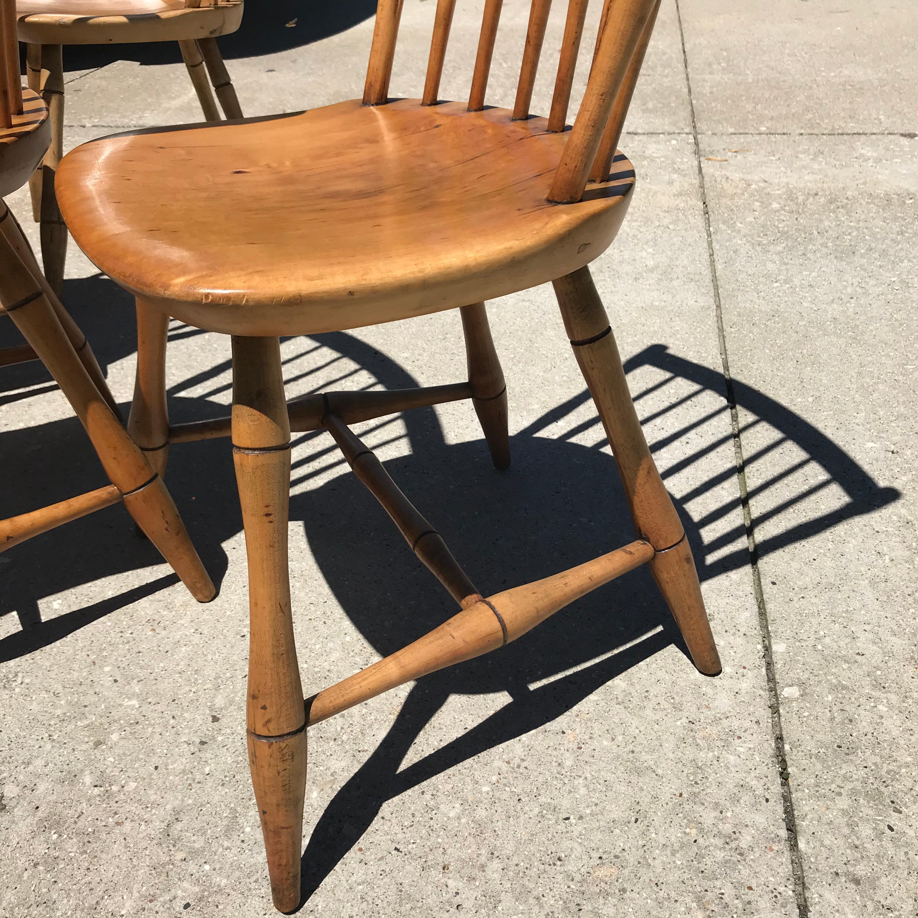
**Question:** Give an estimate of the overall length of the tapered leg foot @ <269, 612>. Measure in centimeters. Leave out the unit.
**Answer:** 38.0

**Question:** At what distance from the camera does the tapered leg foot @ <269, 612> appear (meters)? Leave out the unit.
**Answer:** 0.928

